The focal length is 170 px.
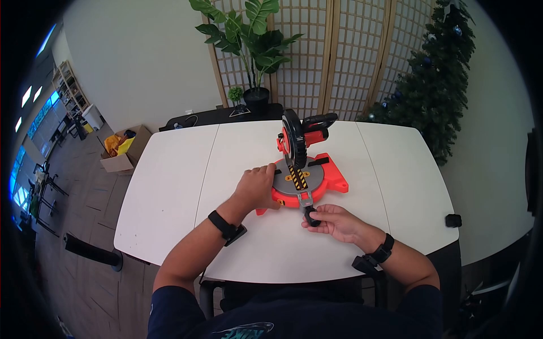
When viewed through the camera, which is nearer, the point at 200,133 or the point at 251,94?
the point at 200,133

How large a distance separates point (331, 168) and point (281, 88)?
942mm

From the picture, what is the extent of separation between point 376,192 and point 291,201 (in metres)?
0.303

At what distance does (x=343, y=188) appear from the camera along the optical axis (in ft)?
1.453

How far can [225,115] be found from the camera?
1158 mm

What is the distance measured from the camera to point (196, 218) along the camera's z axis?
0.484 metres

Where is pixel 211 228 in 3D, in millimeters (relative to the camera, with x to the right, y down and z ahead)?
(-129, 114, 322)

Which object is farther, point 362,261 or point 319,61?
point 319,61

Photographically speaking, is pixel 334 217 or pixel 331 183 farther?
pixel 331 183

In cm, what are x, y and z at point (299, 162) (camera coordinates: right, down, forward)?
(5.1, -2.1, 36.5)

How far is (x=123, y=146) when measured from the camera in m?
1.230

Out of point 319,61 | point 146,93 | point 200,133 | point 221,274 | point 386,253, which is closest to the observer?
point 386,253

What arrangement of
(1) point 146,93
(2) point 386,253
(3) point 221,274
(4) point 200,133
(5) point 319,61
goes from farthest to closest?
(1) point 146,93 > (5) point 319,61 > (4) point 200,133 > (3) point 221,274 > (2) point 386,253

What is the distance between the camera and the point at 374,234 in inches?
12.20

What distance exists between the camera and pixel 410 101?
2.222ft

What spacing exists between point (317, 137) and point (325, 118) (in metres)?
0.065

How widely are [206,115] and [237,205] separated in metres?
1.125

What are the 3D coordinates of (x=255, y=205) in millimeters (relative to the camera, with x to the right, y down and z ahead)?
(-45, 76, 391)

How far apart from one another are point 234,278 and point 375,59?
1.491 m

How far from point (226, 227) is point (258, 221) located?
0.502 feet

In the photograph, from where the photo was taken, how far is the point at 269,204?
1.362 ft

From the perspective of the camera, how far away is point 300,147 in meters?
0.345

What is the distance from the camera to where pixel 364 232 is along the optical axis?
318mm
